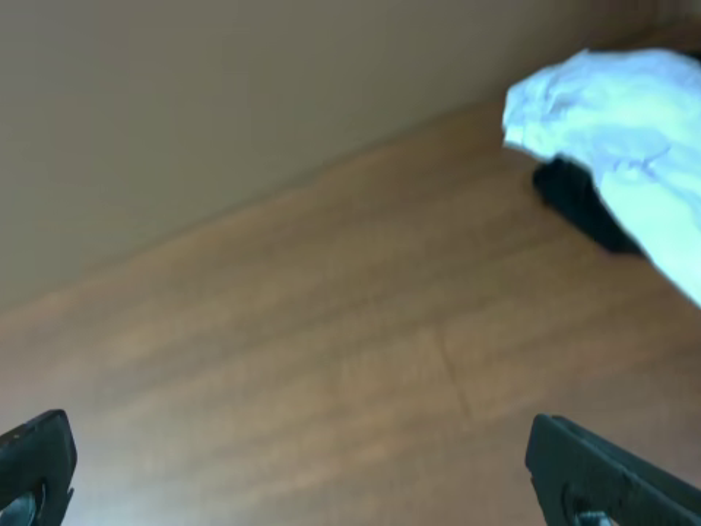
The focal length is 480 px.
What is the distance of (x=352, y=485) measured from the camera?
1.259 feet

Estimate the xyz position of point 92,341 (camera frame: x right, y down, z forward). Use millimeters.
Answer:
(-320, 97, 562)

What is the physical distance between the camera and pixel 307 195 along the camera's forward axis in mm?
624

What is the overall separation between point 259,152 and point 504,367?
0.376 m

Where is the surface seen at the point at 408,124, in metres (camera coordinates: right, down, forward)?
(0.075, -0.183, 0.636)

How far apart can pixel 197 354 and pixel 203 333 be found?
2.6 centimetres

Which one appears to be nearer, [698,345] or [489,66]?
[698,345]

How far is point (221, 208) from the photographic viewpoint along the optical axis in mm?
633

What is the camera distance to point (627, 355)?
0.394 meters

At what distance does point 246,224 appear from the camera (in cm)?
61.9

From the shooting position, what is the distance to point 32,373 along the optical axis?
1.822 ft

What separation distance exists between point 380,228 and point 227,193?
0.708 feet

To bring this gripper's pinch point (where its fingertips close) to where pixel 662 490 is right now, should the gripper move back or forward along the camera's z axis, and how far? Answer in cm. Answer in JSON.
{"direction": "back", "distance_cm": 2.7}

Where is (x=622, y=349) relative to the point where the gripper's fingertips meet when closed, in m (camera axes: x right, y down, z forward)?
(0.226, 0.035, 0.304)

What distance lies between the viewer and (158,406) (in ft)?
1.566

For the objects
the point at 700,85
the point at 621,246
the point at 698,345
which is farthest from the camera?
the point at 700,85

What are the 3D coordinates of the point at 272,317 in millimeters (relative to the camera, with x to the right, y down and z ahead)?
(-86, 59, 511)

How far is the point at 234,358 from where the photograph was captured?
49.1 centimetres

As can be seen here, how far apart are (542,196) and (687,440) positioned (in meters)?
0.258

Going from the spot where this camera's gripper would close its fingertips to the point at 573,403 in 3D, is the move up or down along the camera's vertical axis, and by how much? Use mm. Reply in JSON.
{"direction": "down", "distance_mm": 75}

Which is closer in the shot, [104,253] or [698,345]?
[698,345]

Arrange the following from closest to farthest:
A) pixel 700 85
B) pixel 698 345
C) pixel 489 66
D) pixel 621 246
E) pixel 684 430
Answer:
pixel 684 430 < pixel 698 345 < pixel 621 246 < pixel 700 85 < pixel 489 66

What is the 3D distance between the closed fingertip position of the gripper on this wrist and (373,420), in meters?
0.336

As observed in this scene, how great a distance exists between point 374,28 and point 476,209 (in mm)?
228

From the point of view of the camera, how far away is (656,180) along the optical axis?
0.463 metres

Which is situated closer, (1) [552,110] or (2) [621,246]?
(2) [621,246]

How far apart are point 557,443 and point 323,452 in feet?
1.142
